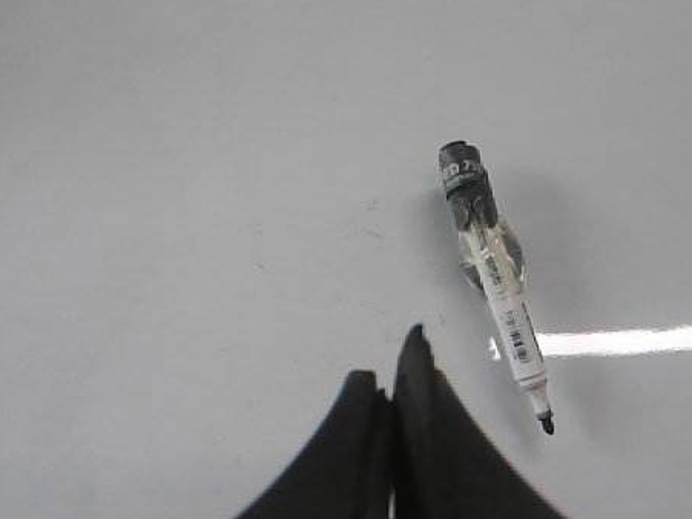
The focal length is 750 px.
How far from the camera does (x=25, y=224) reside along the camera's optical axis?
39.2 cm

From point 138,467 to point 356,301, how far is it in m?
0.13

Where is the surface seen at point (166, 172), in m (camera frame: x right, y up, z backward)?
(-0.090, 0.044, -0.388)

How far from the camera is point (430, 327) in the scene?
355mm

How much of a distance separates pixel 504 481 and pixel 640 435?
10.97 inches

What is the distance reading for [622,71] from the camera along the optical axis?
0.37 meters

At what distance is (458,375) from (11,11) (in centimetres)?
30.3

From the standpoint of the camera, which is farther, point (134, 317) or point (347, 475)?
point (134, 317)

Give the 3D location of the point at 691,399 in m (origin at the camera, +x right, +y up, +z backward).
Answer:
(0.156, -0.063, -0.332)

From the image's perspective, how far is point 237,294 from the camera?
37.0 cm

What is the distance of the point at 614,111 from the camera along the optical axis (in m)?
0.36

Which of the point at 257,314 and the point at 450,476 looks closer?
the point at 450,476

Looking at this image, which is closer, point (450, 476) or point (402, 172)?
point (450, 476)

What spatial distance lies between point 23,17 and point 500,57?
0.25 meters

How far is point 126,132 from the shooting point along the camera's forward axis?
394 millimetres

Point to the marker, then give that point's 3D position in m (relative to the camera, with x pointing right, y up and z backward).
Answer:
[497, 278], at (0.068, -0.009, -0.331)

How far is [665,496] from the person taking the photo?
0.33 meters

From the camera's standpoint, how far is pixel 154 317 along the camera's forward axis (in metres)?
0.37
